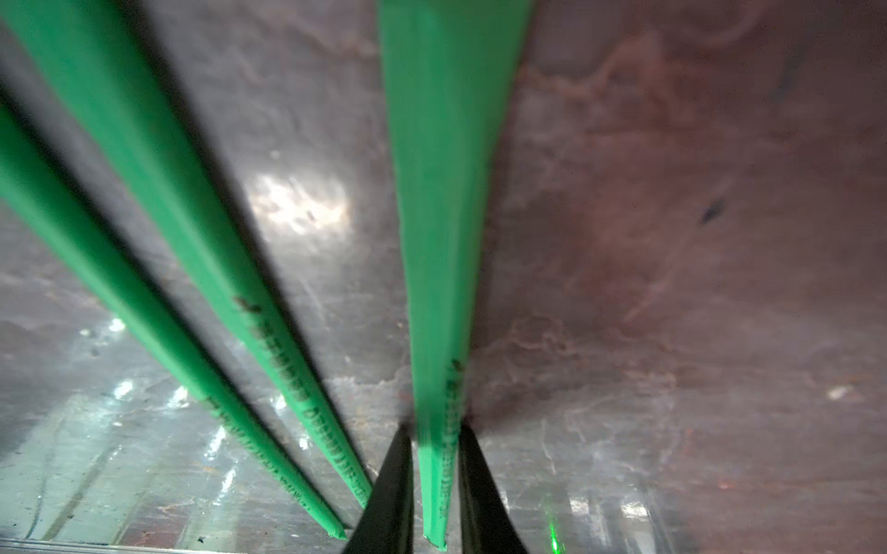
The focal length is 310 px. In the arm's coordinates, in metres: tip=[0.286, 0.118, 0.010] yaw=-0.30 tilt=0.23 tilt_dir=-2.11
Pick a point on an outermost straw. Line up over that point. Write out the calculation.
Outermost straw: pixel (441, 239)
Where the gripper would land: (440, 449)
Gap right in the picture ≈ 0.000 m
Gap up in the picture ≈ 0.072 m
Picture right, in the arm's axes = (cos(yaw), sin(yaw)) = (cos(-0.30), sin(-0.30)) = (0.955, -0.296)
Picture up, in the arm's axes = (-sin(yaw), cos(yaw)) = (0.296, 0.955)
Move = gap right · picture right + gap up · picture up = 0.000 · (0.955, -0.296) + 0.072 · (0.296, 0.955) = (0.021, 0.069) m
New position = tip + move = (0.286, 0.118) + (0.021, 0.069) = (0.307, 0.187) m
Length of the move = √(0.021² + 0.069²) = 0.072 m
Lined up before the move (within 0.02 m)? 0.072 ≥ 0.02, so no
